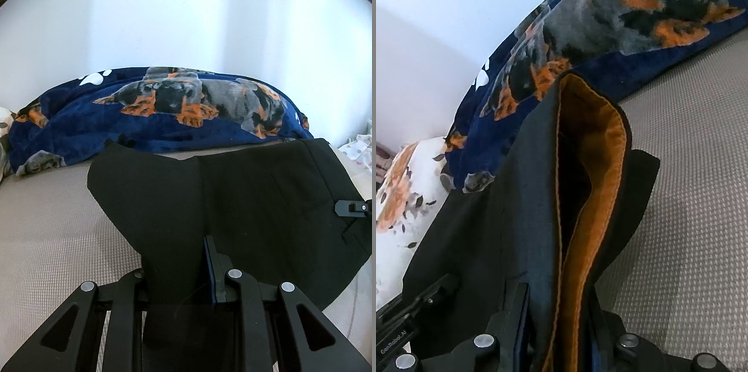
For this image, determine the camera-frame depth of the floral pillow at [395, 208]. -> Roughly 61.3 cm.
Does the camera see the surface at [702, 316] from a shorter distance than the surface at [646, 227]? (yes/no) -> Yes
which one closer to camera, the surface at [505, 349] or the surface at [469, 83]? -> The surface at [505, 349].
